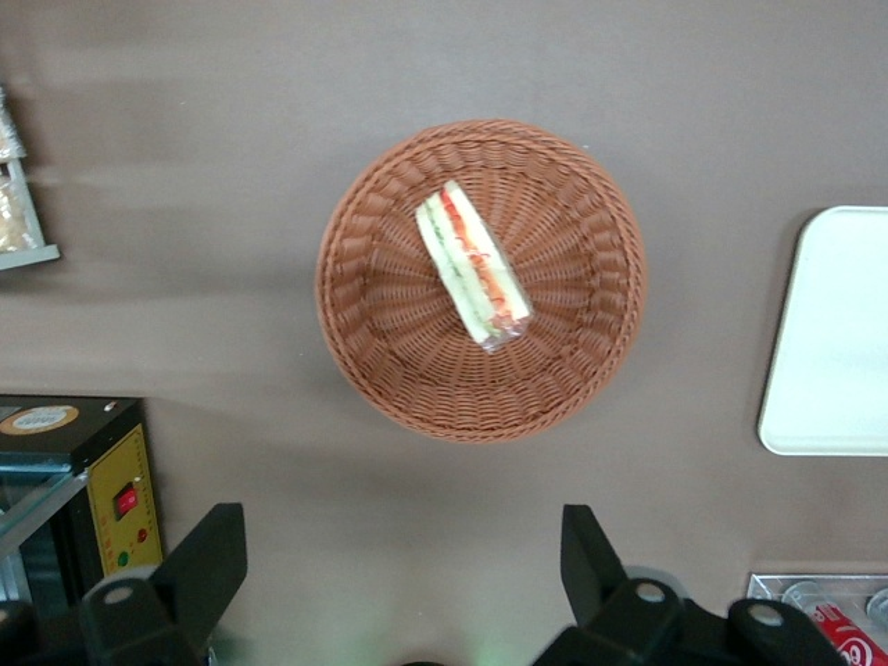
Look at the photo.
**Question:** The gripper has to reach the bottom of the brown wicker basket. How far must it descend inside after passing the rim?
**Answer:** about 4.8cm

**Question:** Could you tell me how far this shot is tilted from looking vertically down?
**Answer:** about 17°

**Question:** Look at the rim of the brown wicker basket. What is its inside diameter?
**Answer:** about 27.3cm

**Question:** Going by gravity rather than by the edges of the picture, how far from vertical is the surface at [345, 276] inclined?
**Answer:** about 31°

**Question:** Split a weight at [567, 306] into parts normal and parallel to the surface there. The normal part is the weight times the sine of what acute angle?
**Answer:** about 85°

